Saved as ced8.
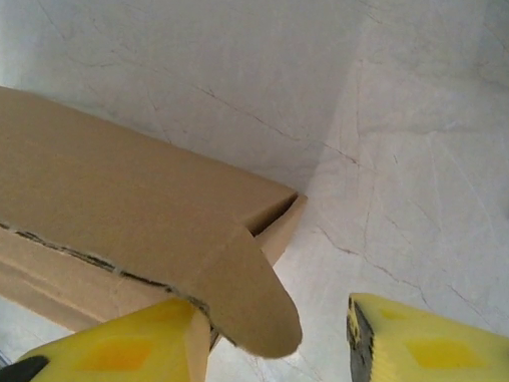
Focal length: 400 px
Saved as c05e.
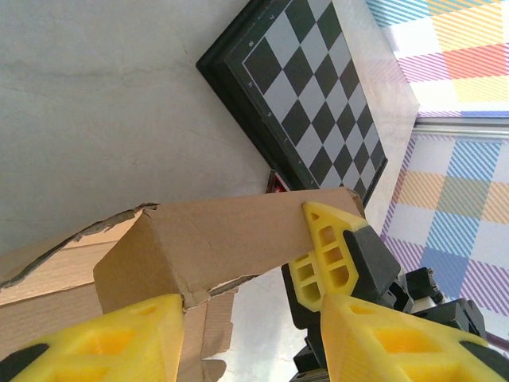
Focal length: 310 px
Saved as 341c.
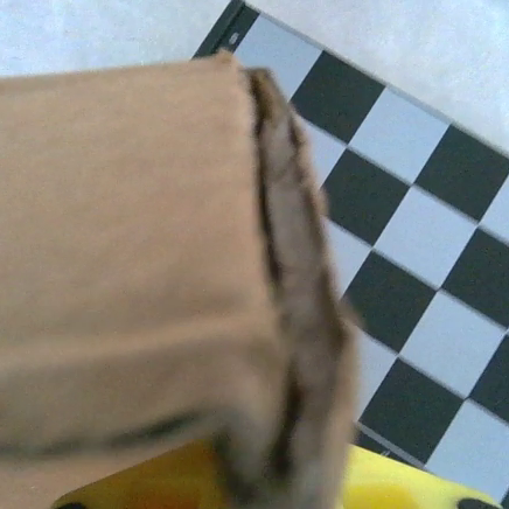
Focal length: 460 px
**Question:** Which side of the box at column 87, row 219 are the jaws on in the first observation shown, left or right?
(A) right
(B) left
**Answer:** A

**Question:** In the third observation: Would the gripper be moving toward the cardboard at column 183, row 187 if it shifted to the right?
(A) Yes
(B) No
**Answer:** B

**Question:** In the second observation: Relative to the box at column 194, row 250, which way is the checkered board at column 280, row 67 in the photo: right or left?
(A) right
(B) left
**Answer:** A

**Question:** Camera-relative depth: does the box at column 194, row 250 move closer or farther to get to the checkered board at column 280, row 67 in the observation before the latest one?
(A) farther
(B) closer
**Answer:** A

